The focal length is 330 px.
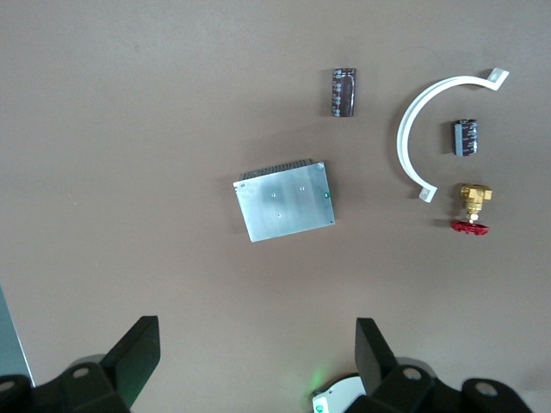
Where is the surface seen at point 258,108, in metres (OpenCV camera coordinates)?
(-0.028, -0.143, 0.470)

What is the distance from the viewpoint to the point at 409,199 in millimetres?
524

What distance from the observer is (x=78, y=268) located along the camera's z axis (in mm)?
570

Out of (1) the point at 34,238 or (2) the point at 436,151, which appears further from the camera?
(1) the point at 34,238

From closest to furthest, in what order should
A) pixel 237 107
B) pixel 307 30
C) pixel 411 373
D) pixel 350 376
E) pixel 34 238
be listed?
pixel 411 373
pixel 307 30
pixel 237 107
pixel 34 238
pixel 350 376

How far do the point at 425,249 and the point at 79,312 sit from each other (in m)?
0.625

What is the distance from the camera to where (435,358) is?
0.654 metres

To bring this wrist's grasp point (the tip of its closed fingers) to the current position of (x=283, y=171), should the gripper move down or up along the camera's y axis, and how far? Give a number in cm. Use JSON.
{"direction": "up", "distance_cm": 11.6}

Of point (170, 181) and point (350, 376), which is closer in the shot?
point (170, 181)

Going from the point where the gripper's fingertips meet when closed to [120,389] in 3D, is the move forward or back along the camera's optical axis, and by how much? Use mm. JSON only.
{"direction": "back", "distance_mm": 46}

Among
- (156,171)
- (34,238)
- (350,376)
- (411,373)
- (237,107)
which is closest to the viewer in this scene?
(411,373)

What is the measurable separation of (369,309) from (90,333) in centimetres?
52.3

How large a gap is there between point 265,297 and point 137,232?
9.62 inches

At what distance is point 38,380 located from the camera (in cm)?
67.1

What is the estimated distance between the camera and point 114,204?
525 millimetres

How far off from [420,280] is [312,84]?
1.247 ft

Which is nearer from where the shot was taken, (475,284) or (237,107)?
(237,107)

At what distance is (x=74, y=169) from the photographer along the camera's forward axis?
19.76 inches

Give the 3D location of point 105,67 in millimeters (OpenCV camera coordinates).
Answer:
(-234, -194, 448)

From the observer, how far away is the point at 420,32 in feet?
1.424

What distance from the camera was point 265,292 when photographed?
59.1cm

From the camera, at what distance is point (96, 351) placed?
25.27 inches

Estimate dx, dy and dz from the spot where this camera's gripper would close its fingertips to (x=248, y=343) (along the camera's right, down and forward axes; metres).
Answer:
(-0.047, 0.193, 0.471)

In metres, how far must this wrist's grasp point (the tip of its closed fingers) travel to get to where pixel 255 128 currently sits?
0.365

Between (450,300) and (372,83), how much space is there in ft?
1.346

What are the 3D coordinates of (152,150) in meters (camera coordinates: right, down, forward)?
(-0.185, -0.089, 0.492)

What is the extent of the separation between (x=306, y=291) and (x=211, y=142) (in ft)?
0.990
